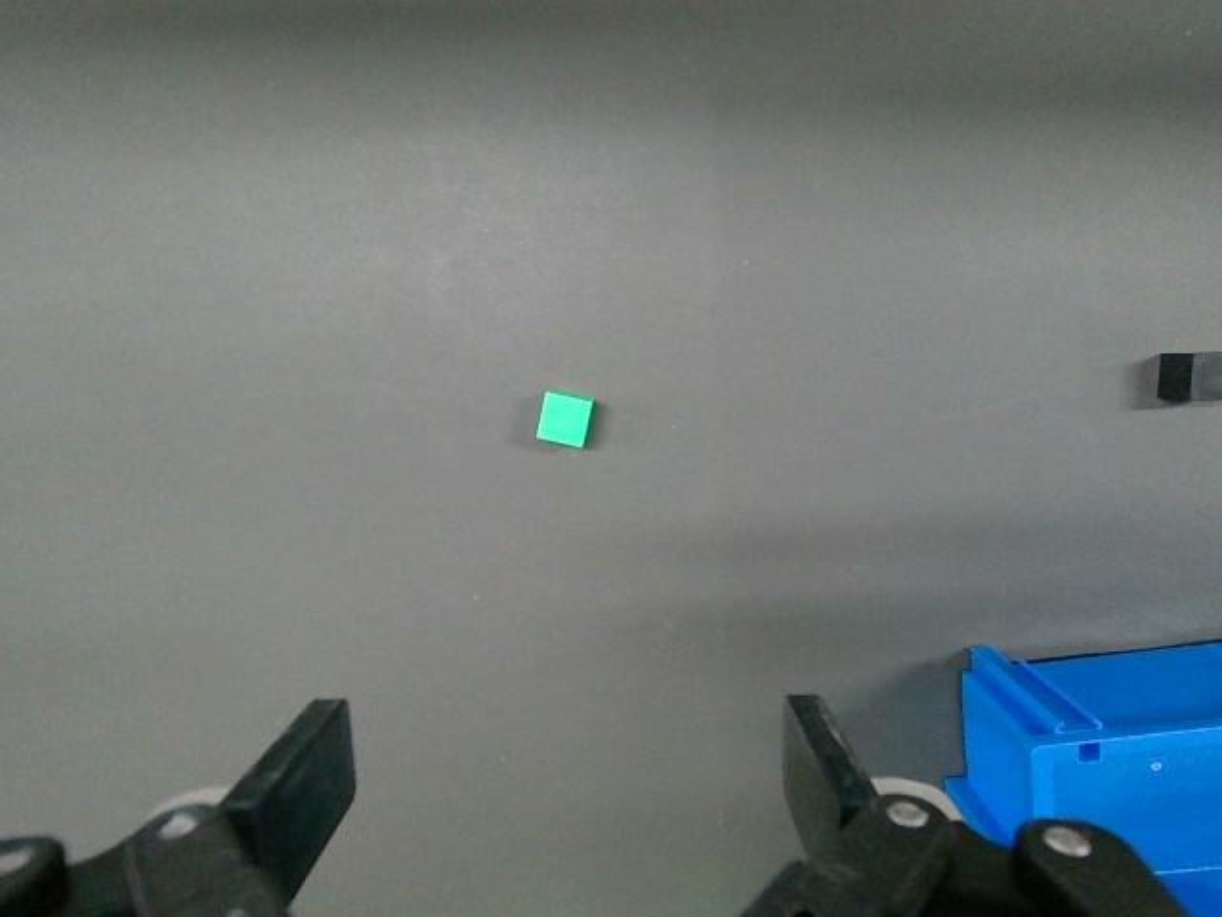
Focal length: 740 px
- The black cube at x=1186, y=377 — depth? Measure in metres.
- 0.536 m
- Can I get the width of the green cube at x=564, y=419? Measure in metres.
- 0.041 m
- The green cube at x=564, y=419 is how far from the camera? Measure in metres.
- 0.548 m
